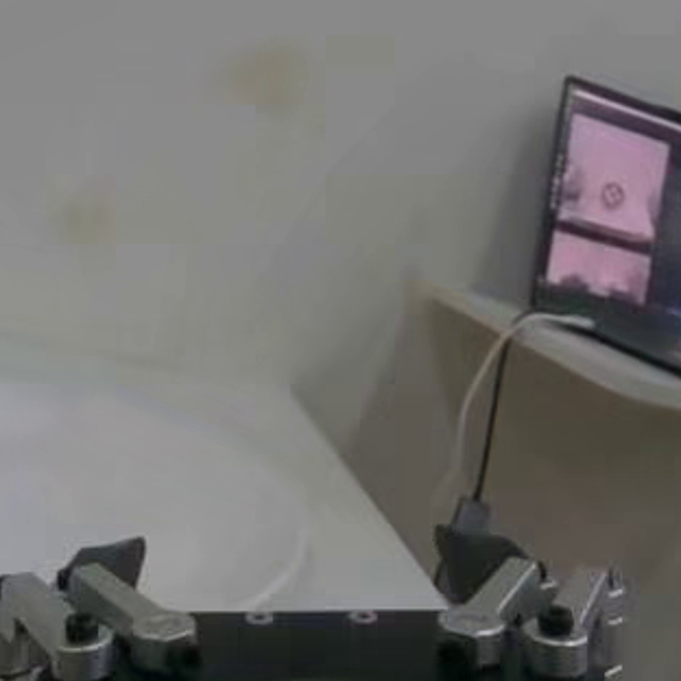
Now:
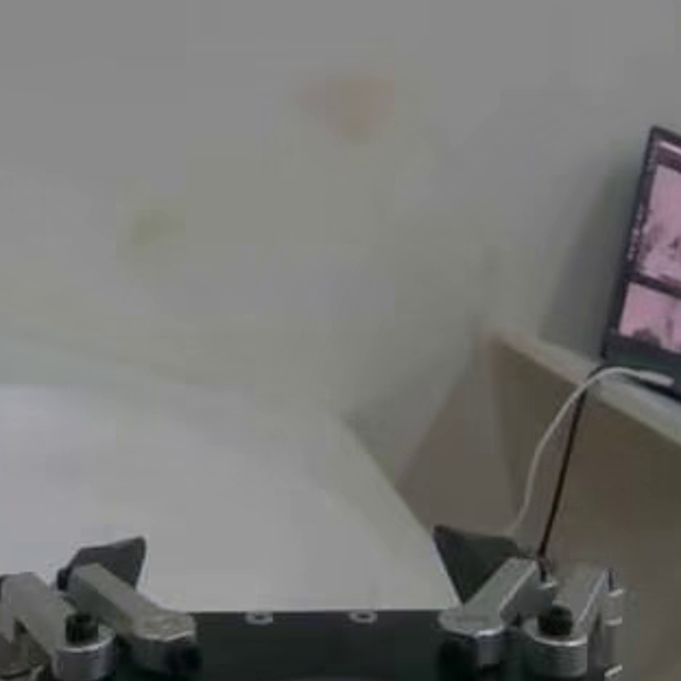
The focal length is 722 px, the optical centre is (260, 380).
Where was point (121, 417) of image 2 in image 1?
[52, 399]
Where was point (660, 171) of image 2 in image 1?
[576, 119]
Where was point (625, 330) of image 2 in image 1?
[553, 277]
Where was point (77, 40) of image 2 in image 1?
out of view
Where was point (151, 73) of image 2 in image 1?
[64, 58]
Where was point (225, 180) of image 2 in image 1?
[149, 159]
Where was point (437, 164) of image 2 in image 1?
[358, 129]
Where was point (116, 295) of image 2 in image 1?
[51, 282]
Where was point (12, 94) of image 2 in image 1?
out of view
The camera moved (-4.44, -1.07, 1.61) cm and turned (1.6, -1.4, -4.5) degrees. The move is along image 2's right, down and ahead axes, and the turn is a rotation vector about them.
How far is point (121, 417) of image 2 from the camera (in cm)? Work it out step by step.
Same point in image 1: (52, 399)
Lens distortion: small
Corrected for the turn = (52, 399) rotated by (-1.6, 1.4, 4.5) degrees = (69, 403)
Parallax in x = 69 - 121 = -52 px
Pixels from centre = 69 - 260 = -191 px
Depth = (focal length * move right - pixels from centre * move ahead) / parallax = (722 * (-4.44) - (-191) * 1.61) / (-52) = (-3205.68 - (-307.51)) / (-52) = -2898.17 / (-52) = 55.7 cm
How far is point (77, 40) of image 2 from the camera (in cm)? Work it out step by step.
Same point in image 1: out of view, so can't triangulate
Depth by eye ≈ 67.8 cm
